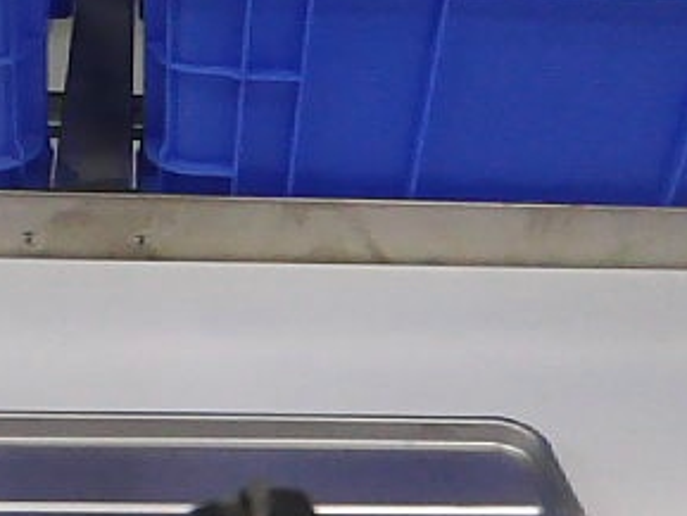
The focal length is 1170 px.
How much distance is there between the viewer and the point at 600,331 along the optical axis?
0.569 metres

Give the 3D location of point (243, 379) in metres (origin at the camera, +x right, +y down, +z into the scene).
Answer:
(-0.043, 0.052, 0.501)

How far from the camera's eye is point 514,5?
0.556 metres

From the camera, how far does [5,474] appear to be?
16.53 inches

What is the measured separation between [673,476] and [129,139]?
32.5 cm

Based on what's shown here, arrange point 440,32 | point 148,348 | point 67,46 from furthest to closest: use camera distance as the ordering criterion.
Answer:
point 67,46, point 440,32, point 148,348

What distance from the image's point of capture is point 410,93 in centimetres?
57.8

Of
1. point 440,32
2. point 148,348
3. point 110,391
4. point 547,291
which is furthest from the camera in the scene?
point 547,291

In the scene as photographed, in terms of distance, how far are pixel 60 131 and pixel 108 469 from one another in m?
0.255

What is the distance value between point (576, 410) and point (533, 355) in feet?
0.146

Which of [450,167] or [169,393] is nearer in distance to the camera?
[169,393]

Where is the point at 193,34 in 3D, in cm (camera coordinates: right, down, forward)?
(-7.0, -10.5, 54.7)

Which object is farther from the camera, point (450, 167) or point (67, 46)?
point (67, 46)

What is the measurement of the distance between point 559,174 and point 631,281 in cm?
6.7

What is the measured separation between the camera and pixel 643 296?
0.610 meters

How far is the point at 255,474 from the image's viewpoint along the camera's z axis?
438 mm

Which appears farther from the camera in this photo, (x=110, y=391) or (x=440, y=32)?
(x=440, y=32)

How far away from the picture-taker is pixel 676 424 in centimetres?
50.5

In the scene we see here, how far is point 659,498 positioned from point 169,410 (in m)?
0.192

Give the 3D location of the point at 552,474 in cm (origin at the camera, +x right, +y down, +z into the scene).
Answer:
(7.7, 8.1, 44.7)

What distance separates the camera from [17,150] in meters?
0.569

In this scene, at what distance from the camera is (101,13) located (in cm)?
79.4

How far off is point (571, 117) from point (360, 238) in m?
0.120
